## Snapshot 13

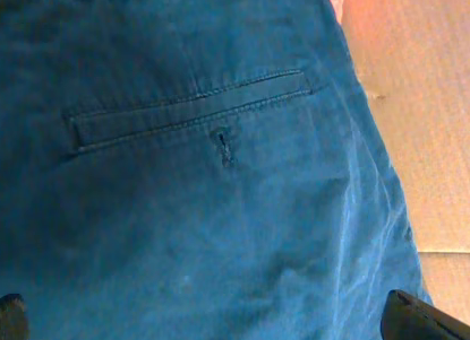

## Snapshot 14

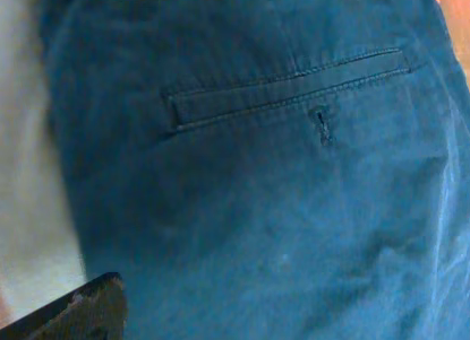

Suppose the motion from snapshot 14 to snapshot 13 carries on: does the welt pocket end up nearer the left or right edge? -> left
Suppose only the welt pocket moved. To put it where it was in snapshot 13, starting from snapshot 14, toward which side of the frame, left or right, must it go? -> left
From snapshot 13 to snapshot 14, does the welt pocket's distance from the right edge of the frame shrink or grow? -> shrink
